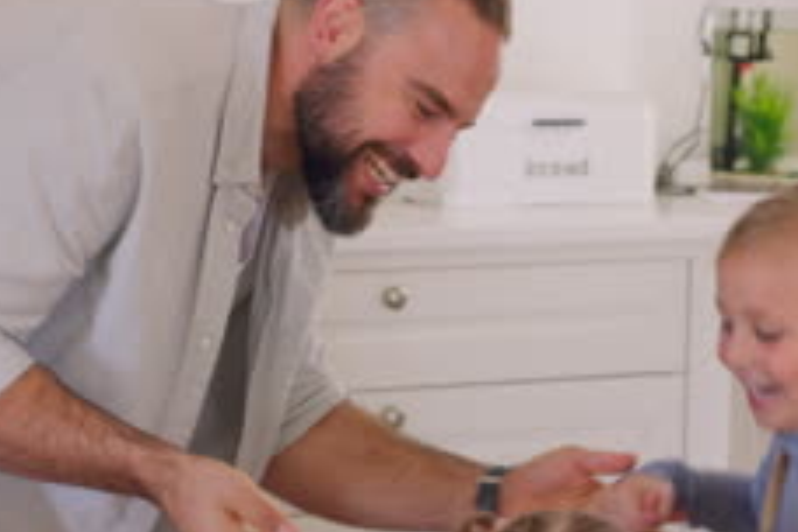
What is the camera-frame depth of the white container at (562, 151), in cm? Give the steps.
Edges: (450, 155), (656, 155)
Physical size across the view ~ 29.8 cm
Size in the image = 656 - 450 = 206 px
Focal length ~ 2230 px
Depth = focal length * physical size / size in the image = 2230 * 29.8 / 206 = 322.6 cm
